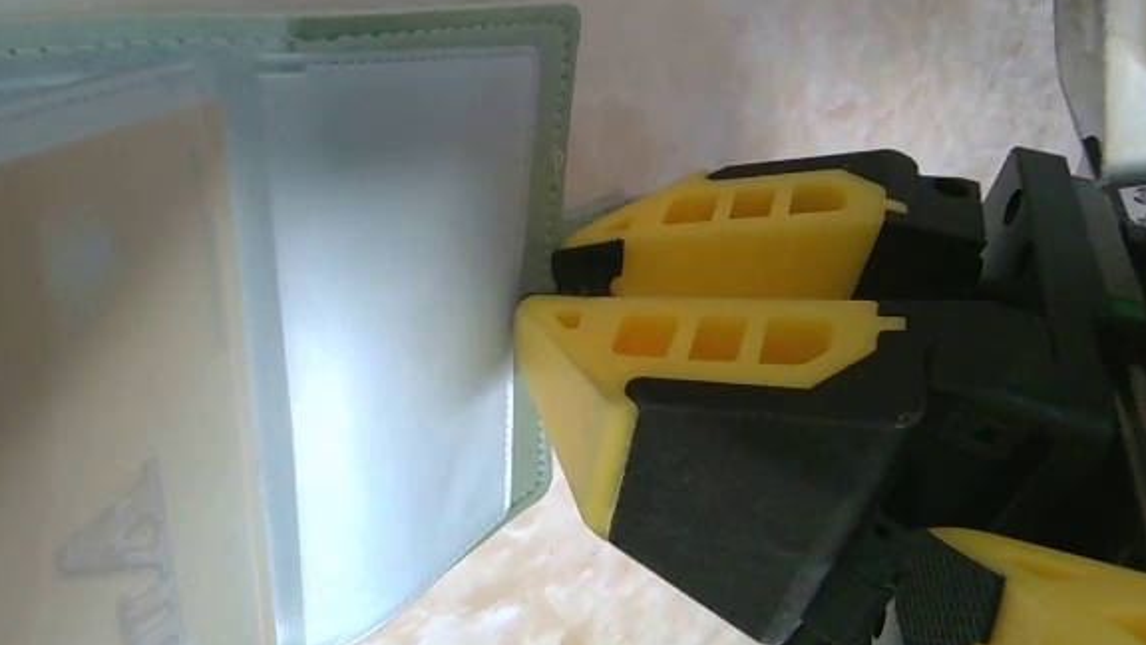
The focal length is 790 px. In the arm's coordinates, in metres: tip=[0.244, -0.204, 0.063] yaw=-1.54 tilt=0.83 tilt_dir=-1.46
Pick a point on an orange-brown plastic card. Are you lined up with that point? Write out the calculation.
Orange-brown plastic card: pixel (52, 429)
Where the gripper would land if lowered straight down: (300, 413)
Error right in the picture ≈ -0.036 m
Error up in the picture ≈ 0.016 m (measured parallel to the ground, though from here the point appears below the landing spot)
Picture right, in the arm's axes = (cos(yaw), sin(yaw)) = (cos(-1.54), sin(-1.54)) = (0.031, -1.000)
Picture up, in the arm's axes = (-sin(yaw), cos(yaw)) = (1.000, 0.031)
Move = error right · picture right + error up · picture up = -0.036 · (0.031, -1.000) + 0.016 · (1.000, 0.031) = (0.015, 0.036) m
Goal = tip + move = (0.244, -0.204) + (0.015, 0.036) = (0.259, -0.168) m
Distance to move = √(0.015² + 0.036²) = 0.039 m
Lined up (within 0.02 m)? 0.039 ≥ 0.02, so no
